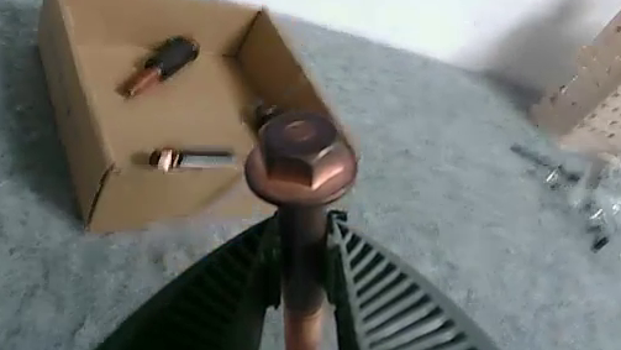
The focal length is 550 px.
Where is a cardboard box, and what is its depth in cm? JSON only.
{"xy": [100, 27], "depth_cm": 35.8}
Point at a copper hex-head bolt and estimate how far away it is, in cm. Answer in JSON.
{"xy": [300, 168], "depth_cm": 9.5}
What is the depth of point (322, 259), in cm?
11.8
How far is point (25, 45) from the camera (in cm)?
34.3
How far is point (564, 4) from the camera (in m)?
0.61
